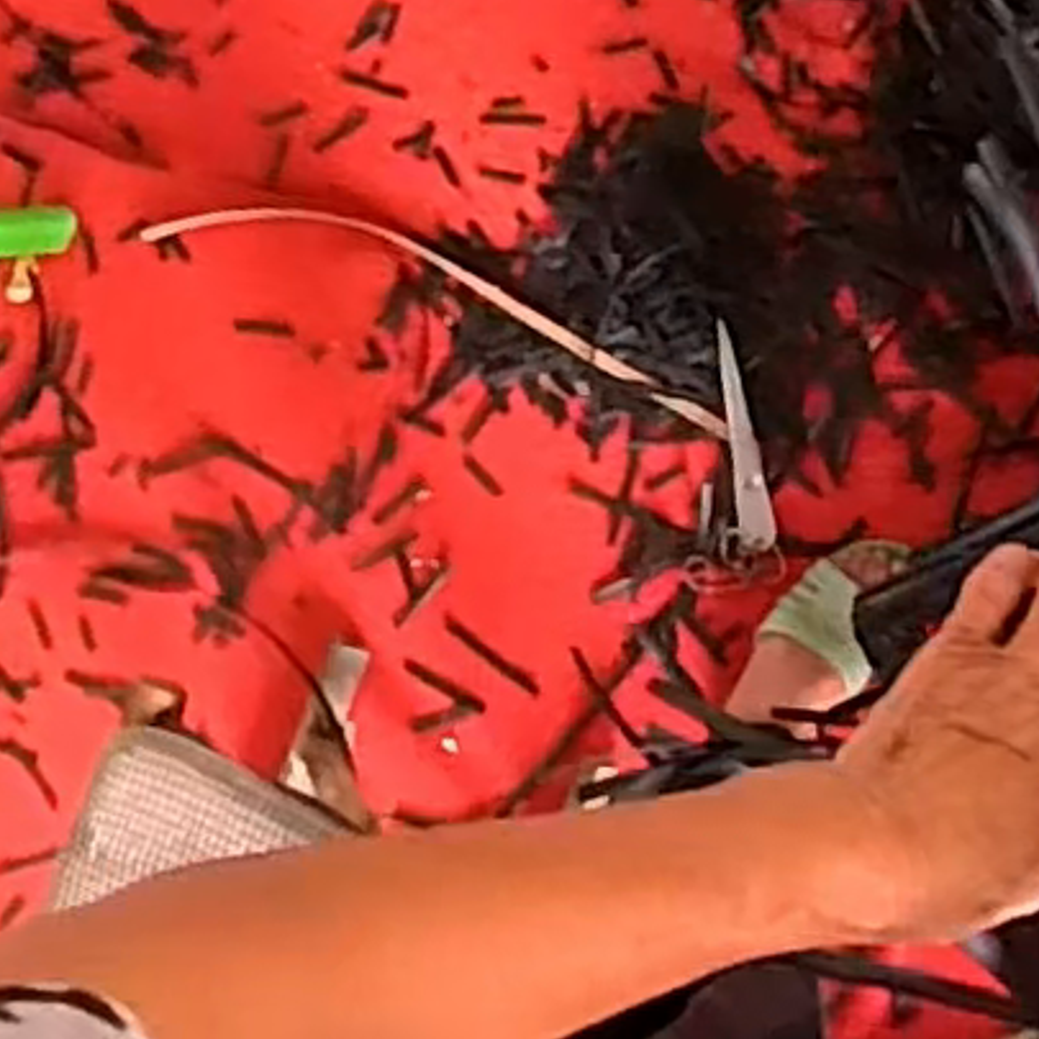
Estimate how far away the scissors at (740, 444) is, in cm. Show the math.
Edges: (718, 322), (755, 567)
Real size across the view: about 19.3 cm
Apparent size = sqrt((755 - 718)^2 + (567 - 322)^2) = 248 px
Focal length: about 1560 px
Depth = focal length * real size / apparent size = 1560 * 19.3 / 248 = 121.4 cm
